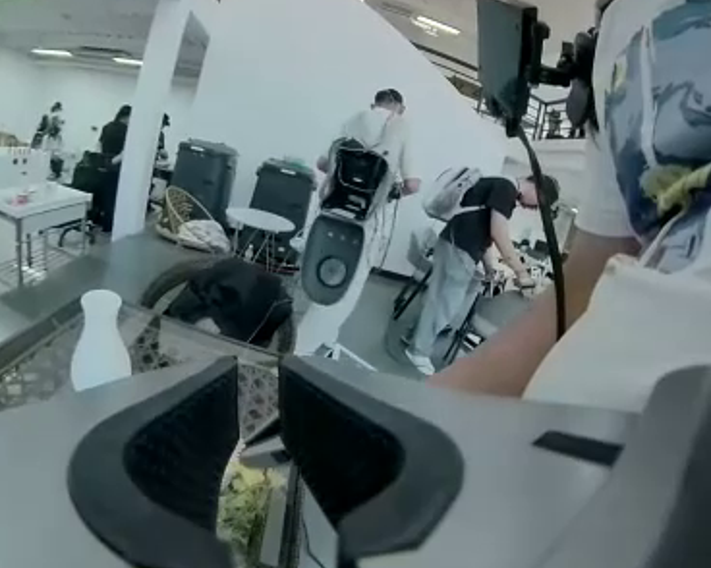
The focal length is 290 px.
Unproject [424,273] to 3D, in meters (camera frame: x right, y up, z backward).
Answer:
(0.570, 0.080, -2.543)

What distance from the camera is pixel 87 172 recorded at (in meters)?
1.73

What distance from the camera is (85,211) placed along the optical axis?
1483 mm

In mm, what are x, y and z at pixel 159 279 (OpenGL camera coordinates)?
(-680, -10, -881)

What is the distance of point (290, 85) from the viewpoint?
2.71 m

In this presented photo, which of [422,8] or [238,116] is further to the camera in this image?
[422,8]

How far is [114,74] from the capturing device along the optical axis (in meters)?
2.66

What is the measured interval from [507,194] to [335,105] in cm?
211.7

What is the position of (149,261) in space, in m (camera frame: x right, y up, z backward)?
(-1.724, 0.125, -2.073)

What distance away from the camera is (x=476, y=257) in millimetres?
1948

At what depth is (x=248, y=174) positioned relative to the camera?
2958 millimetres

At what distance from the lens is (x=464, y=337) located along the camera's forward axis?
7.677 feet

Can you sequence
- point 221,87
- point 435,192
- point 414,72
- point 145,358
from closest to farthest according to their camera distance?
point 145,358
point 435,192
point 221,87
point 414,72

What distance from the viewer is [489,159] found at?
3.58 meters

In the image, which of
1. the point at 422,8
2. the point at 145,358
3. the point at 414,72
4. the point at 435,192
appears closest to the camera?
the point at 145,358

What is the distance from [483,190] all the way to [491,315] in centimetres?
88.1

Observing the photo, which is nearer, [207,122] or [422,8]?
[207,122]

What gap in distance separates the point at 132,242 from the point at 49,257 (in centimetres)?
81.8

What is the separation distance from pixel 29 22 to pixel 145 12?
271.2 centimetres

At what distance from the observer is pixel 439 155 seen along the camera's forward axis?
3399 millimetres

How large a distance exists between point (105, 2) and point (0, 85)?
10.978ft

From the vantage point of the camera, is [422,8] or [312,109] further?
[422,8]

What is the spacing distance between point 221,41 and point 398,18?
3773mm
